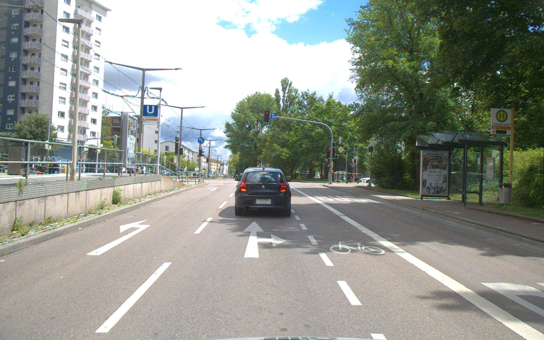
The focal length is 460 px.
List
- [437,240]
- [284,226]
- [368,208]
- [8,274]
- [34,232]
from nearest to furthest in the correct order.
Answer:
[8,274]
[34,232]
[437,240]
[284,226]
[368,208]

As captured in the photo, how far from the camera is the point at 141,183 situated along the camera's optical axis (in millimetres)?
18380

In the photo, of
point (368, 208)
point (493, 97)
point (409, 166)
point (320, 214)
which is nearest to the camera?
point (320, 214)

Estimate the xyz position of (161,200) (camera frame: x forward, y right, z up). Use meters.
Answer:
(19.35, -4.85, -1.33)

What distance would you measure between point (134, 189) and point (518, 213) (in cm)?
1309

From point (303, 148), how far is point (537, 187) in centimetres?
5157

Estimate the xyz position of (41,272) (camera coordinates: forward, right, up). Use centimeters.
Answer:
(638, -328, -140)

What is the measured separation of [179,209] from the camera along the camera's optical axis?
50.6ft

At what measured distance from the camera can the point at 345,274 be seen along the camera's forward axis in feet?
21.6

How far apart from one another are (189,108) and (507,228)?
5777cm

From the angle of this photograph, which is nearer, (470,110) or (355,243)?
(355,243)

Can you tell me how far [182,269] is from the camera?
22.1ft

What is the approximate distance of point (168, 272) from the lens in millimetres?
6550

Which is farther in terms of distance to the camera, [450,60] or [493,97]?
[493,97]

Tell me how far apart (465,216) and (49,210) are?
1107 centimetres

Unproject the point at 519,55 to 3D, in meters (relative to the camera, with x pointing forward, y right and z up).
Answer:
(13.32, 7.08, 3.10)

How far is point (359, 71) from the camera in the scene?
28.0m

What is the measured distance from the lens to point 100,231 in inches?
402

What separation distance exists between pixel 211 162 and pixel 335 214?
60981mm

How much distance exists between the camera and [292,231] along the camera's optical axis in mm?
10764

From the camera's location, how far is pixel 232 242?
9225 mm

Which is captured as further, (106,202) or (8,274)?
(106,202)

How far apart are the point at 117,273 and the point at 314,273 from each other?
2.80 m
